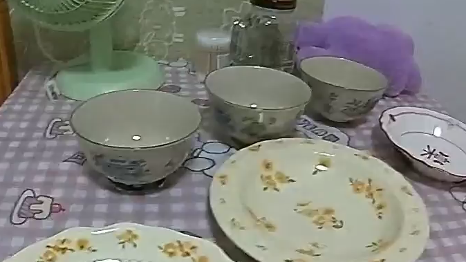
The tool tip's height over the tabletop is 16 centimetres.
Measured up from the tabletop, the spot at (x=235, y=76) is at 6 centimetres.
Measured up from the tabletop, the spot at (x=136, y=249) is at 2 centimetres.
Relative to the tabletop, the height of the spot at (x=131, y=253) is 2 centimetres.
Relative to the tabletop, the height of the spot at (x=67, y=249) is 3 centimetres.
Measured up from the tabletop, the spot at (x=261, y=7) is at 12 centimetres.
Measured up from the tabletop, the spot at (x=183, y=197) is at 0 centimetres.
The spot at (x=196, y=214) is 0 centimetres above the tabletop.
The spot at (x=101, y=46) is 6 centimetres above the tabletop.
